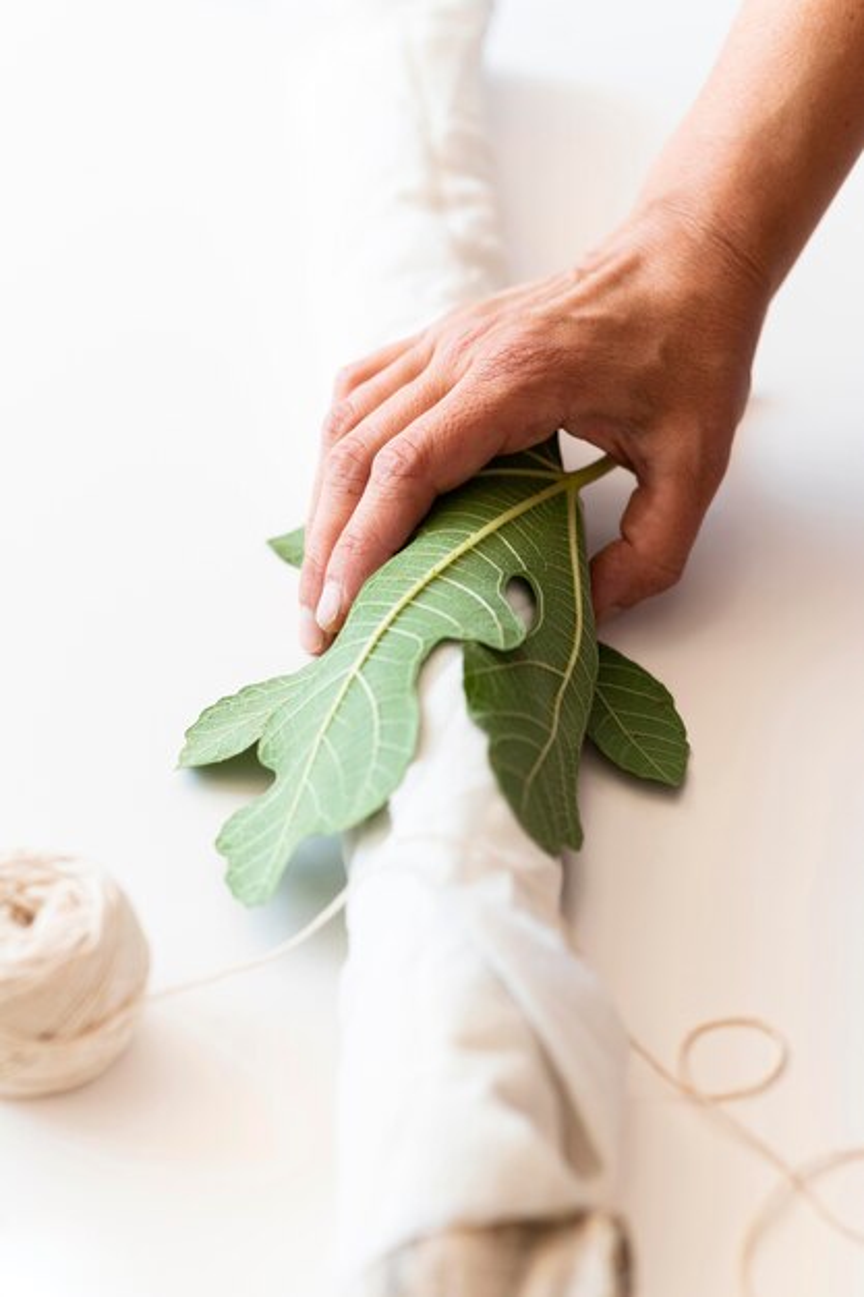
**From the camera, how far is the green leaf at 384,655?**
35.7 inches

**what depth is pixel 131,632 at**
40.3 inches

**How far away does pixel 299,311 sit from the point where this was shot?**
47.3 inches

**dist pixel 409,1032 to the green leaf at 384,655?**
6.2 inches

